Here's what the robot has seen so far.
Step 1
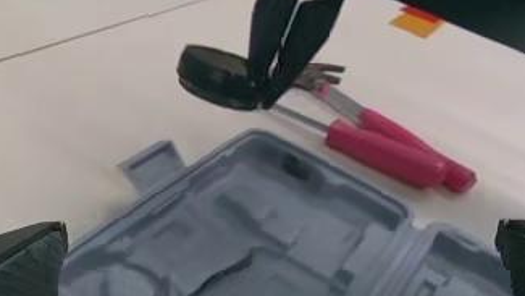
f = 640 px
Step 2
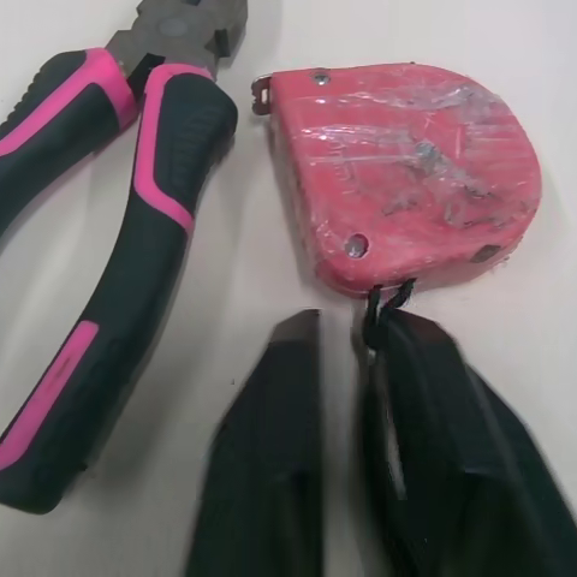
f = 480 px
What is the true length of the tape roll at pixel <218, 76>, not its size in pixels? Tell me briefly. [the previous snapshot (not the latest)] It's about 42 millimetres long.
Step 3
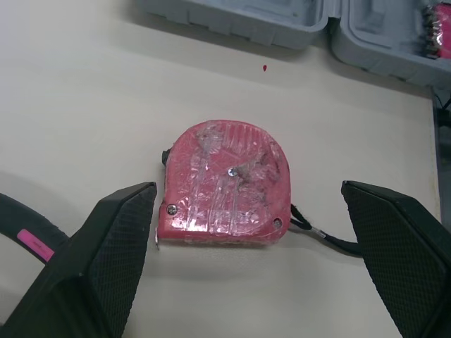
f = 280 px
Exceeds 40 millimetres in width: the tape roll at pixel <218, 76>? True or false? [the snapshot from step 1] False.
